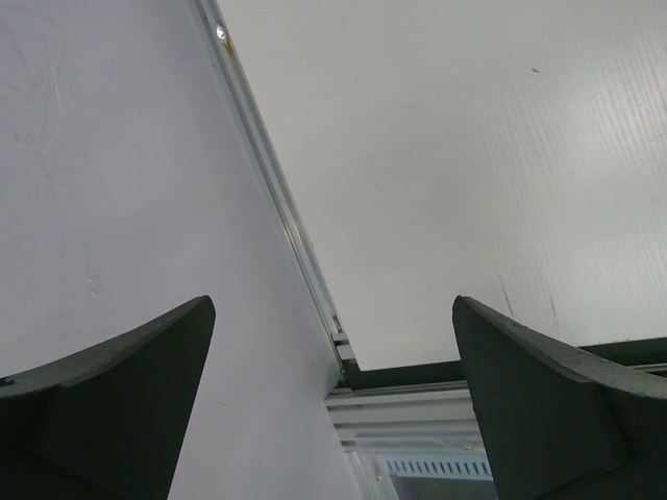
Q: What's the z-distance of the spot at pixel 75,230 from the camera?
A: ~363mm
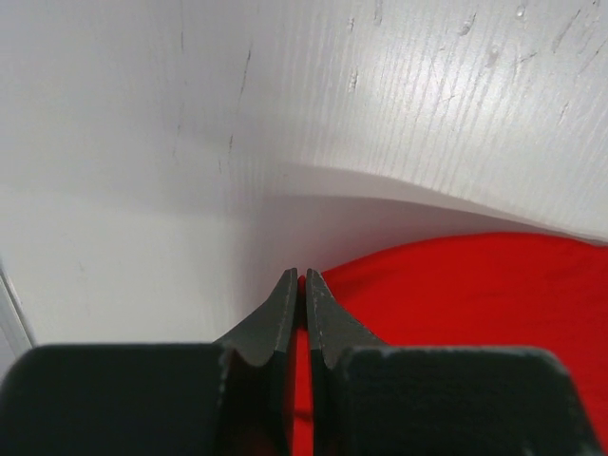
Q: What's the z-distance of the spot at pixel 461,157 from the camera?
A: ~173mm
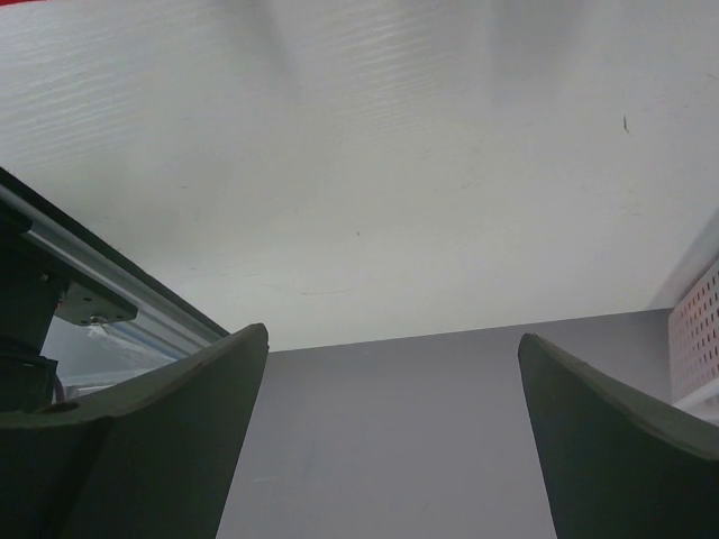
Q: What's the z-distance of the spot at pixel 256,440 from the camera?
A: ~539mm
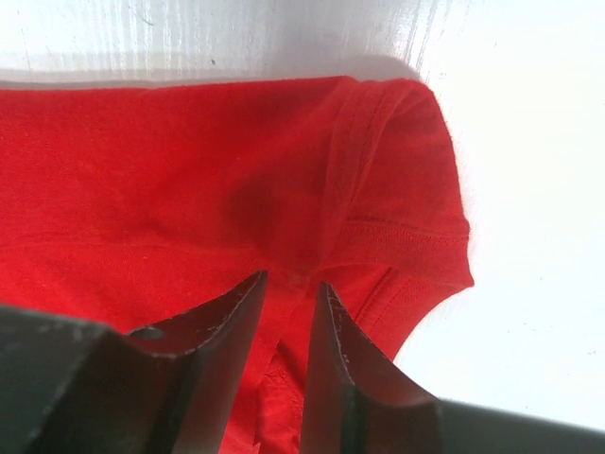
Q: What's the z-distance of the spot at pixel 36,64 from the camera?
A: ~123mm
